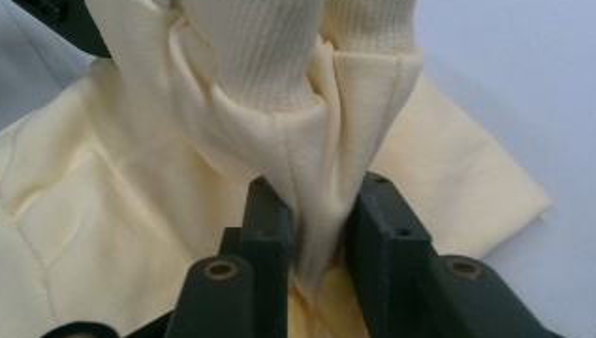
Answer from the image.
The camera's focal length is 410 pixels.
Input: Guess how far the spot at pixel (392, 49) is from the lens.
Output: The depth is 8.0 cm.
Input: What depth does the camera see the spot at pixel (553, 38) at?
Output: It's roughly 22.8 cm from the lens.
Input: Okay, the spot at pixel (459, 154) versus the spot at pixel (329, 59): which one's closer to the camera?
Output: The spot at pixel (329, 59) is the nearer one.
